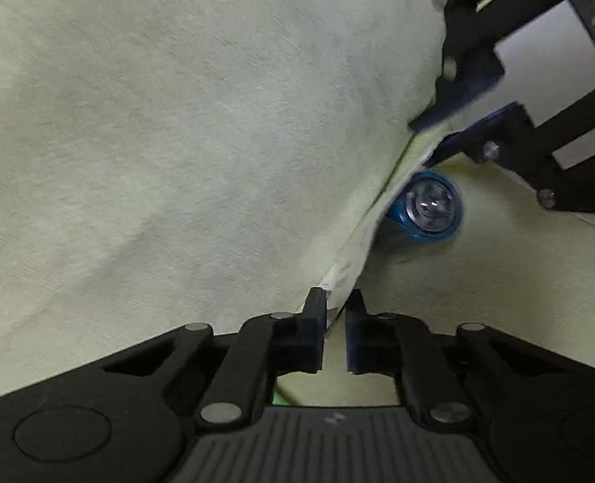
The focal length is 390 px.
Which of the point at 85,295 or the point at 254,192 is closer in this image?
the point at 85,295

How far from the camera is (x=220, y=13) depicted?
0.469 ft

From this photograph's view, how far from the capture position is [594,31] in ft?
0.223

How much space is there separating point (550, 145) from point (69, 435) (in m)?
0.138

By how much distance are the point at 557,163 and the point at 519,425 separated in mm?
82

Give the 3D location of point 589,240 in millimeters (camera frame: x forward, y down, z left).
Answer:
(144, 2, -133)

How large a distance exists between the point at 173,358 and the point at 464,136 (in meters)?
0.120

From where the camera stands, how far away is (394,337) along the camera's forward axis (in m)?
0.100

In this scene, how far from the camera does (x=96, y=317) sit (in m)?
0.157

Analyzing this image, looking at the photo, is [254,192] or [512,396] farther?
[254,192]

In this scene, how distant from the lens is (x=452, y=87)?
12.8cm

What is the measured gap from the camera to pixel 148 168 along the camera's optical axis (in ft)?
0.488

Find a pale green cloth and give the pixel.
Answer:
(128, 101)

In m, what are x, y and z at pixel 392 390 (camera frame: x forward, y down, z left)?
(0.184, 0.076, -0.046)

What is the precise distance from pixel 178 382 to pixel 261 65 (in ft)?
0.443

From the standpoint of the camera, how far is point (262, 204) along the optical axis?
0.604 feet

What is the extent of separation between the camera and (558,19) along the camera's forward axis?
18.9cm

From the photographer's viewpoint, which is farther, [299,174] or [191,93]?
[299,174]

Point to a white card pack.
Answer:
(363, 242)
